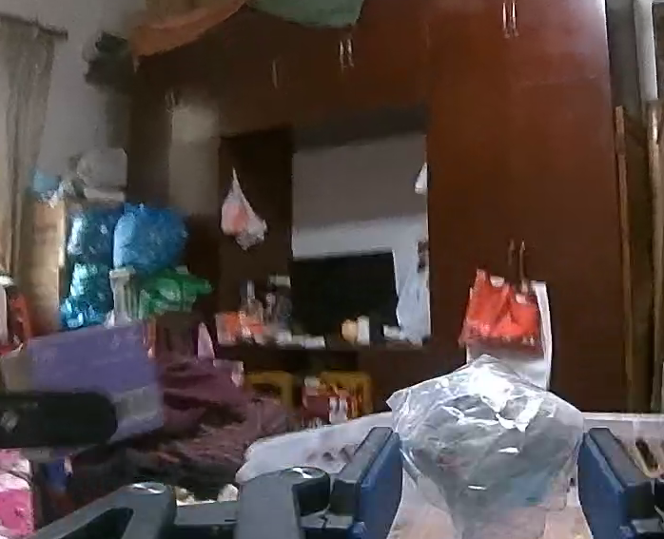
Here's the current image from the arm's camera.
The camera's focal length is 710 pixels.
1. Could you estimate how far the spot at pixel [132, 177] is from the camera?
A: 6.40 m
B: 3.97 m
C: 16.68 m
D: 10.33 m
B
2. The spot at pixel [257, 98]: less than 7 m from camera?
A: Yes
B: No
A
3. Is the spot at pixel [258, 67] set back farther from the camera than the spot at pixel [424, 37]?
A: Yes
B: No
A
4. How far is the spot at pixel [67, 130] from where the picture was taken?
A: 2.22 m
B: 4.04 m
B
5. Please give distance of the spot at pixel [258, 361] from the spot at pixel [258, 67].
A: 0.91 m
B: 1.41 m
B
